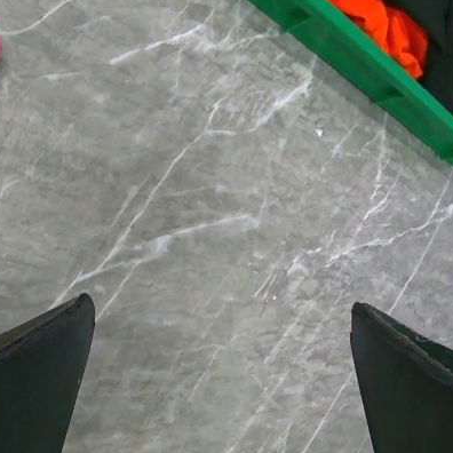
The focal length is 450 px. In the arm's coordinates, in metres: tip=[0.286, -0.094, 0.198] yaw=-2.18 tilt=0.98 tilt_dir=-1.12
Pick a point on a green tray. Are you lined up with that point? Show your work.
Green tray: at (297, 7)
Going straight down, the gripper lands at: (69, 264)
Error right in the image ≈ 0.159 m
Error up in the image ≈ 0.195 m
Image right, in the arm's axes = (cos(yaw), sin(yaw)) = (cos(-2.18), sin(-2.18)) = (-0.572, -0.820)
Image up, in the arm's axes = (-sin(yaw), cos(yaw)) = (0.820, -0.572)
Move = error right * image right + error up * image up = 0.159 * (-0.572, -0.820) + 0.195 * (0.820, -0.572) = (0.069, -0.242) m
New position = tip + move = (0.286, -0.094) + (0.069, -0.242) = (0.355, -0.336) m
Distance to move = sqrt(0.069^2 + (-0.242)^2) = 0.252 m
Lined up (within 0.02 m)? 0.252 >= 0.02, so no
